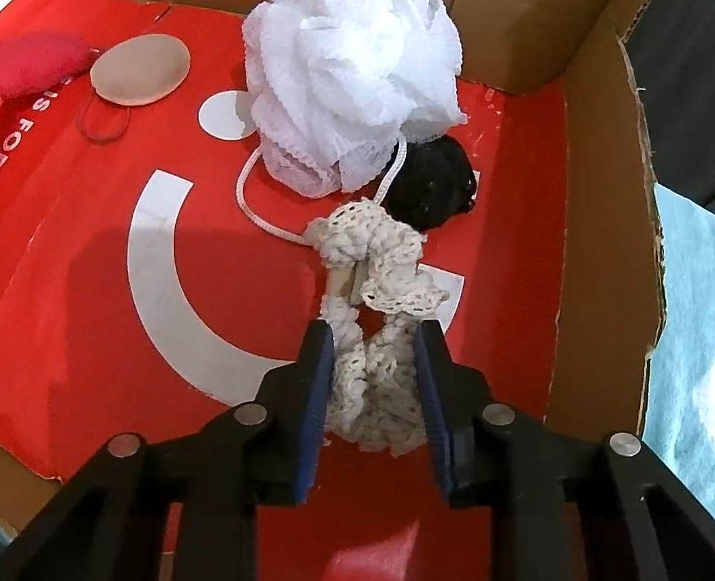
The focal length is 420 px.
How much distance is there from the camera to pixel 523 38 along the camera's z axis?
0.558ft

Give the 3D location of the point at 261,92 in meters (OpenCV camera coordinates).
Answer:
(-0.038, -0.074, 0.144)

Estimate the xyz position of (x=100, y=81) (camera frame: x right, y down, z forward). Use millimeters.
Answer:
(-131, -99, 163)

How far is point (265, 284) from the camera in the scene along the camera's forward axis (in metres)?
0.15

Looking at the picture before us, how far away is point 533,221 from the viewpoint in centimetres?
16.5

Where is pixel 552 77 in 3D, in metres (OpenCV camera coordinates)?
(0.104, -0.109, 0.184)

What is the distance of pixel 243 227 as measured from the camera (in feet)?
0.53

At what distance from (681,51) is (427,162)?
792 millimetres

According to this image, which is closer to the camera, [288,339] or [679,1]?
[288,339]

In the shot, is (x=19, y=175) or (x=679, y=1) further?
(x=679, y=1)

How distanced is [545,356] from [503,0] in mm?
160

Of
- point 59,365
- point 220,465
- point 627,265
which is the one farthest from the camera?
point 59,365

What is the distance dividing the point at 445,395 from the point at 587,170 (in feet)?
0.35

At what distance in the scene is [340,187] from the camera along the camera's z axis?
0.16 meters

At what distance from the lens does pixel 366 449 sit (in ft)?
0.40

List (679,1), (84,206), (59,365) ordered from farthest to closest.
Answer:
(679,1), (84,206), (59,365)

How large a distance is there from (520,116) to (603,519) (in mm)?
197

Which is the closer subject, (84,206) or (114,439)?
(114,439)

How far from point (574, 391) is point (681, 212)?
18.6 centimetres

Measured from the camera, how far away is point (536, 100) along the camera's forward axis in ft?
0.64

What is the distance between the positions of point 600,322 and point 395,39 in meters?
0.12

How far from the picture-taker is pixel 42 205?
0.493 feet

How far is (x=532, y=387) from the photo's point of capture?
0.13 meters
